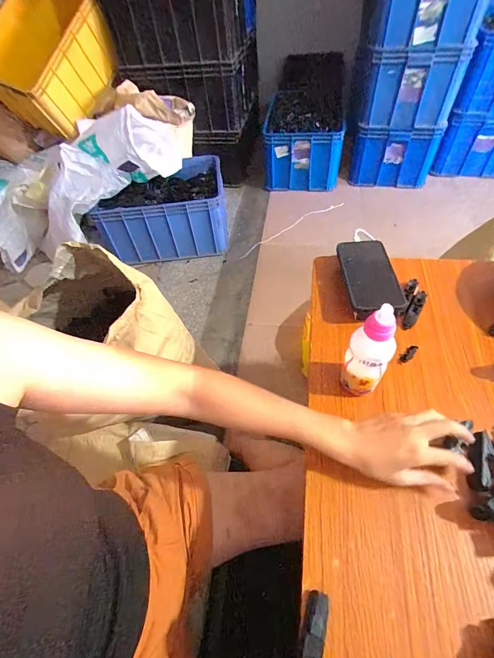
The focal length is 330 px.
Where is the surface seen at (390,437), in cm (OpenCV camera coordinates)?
(15.8, 12.0, 36.2)

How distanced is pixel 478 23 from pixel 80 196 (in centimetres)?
177.9

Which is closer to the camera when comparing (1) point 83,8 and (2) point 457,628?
(2) point 457,628

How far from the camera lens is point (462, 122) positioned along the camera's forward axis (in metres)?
1.682

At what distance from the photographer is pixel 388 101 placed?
5.354ft

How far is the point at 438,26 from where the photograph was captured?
1340 mm

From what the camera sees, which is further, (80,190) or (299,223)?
(299,223)

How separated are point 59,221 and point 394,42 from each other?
1.698 m

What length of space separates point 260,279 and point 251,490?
1.169 m

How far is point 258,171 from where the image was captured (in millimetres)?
2125

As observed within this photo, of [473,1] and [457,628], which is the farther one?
[473,1]

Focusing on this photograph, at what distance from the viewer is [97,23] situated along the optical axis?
67.42 inches

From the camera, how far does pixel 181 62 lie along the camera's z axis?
169.0 centimetres

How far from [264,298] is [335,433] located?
1.160 metres

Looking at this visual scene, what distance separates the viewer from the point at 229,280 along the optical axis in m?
1.624

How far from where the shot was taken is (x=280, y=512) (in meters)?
0.510

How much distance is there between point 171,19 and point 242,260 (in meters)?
1.092

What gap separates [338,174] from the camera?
201.2 centimetres

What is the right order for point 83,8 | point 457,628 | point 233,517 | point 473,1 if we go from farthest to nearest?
point 83,8, point 473,1, point 233,517, point 457,628

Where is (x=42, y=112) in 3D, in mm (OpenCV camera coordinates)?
(-1060, -1123, 1697)

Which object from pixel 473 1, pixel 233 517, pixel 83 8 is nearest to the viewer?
pixel 233 517

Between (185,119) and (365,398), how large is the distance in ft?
5.926

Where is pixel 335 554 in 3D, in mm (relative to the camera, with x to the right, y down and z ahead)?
(95, 241, 352)
